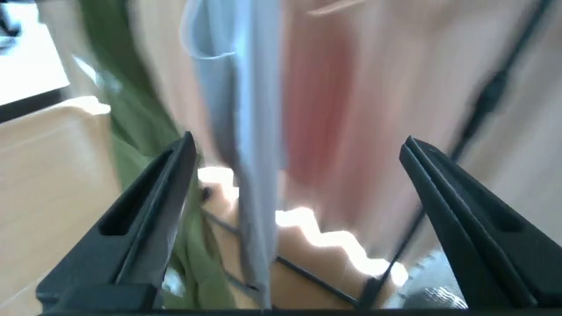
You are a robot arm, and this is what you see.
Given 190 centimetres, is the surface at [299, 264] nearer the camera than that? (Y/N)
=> Y
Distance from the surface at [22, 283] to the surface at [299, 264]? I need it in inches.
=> Approximately 34.7 inches
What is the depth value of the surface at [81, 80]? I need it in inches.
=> Approximately 48.0 inches
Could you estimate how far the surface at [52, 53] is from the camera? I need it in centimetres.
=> Approximately 119.5 centimetres
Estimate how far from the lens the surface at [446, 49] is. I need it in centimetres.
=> Approximately 54.1 centimetres
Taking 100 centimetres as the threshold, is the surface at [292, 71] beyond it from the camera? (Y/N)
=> N
